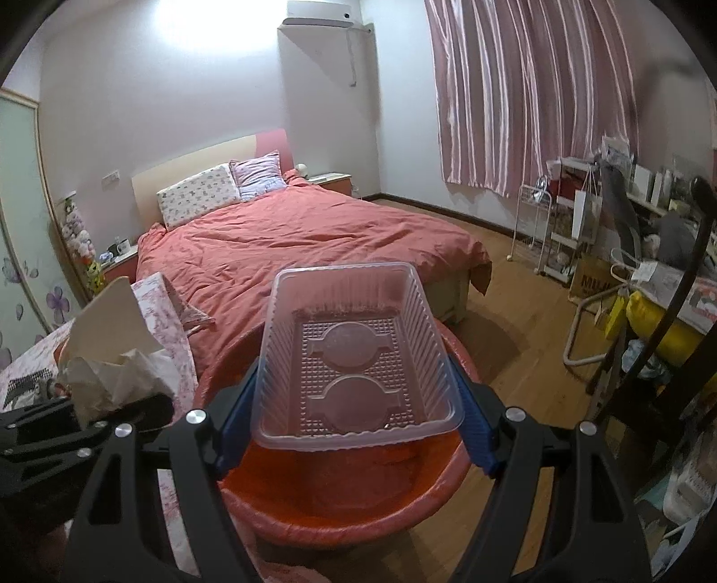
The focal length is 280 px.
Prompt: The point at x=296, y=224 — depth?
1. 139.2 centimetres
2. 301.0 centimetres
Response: 1

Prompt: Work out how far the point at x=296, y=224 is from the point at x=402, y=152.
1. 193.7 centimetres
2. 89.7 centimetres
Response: 1

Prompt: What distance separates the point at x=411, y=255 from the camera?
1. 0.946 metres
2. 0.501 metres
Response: 1

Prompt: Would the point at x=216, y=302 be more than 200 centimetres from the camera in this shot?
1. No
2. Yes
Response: 1

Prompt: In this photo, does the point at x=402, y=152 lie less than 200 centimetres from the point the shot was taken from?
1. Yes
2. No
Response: 2

